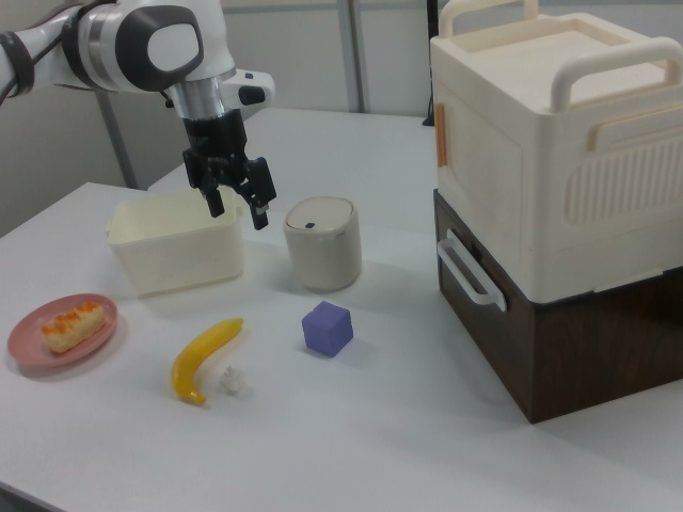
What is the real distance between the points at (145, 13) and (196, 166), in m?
0.266
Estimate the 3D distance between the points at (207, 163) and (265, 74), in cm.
14.7
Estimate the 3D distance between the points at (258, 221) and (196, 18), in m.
0.273
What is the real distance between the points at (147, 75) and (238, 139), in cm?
16.8
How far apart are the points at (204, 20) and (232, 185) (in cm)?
21.3
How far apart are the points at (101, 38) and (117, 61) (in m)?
0.031
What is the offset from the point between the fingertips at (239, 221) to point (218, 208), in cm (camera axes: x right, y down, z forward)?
-3.5, -2.0, 2.1
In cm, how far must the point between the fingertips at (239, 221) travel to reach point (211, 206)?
4.9
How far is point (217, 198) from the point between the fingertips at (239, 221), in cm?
5.1
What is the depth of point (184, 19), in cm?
71.9
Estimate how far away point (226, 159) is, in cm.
85.9
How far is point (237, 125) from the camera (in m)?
0.841
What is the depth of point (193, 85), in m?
0.786
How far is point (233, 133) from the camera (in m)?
0.837
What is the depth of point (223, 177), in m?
0.869
